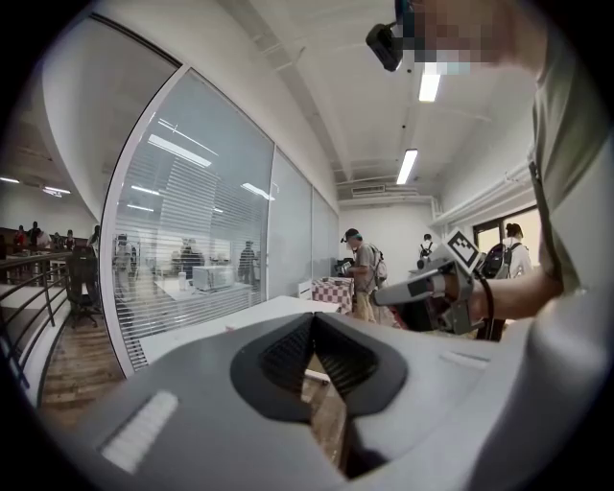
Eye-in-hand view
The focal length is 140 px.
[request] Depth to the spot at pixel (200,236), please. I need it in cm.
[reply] approx. 71.3 cm
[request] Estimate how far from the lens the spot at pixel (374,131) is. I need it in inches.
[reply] approx. 83.1 in
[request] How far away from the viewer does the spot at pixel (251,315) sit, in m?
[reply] approx. 0.843 m
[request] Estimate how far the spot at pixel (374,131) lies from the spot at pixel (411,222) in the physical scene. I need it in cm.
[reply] approx. 257.5 cm
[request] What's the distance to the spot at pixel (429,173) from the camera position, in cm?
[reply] approx. 271.5 cm
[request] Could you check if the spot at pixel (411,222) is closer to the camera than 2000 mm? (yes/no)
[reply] no
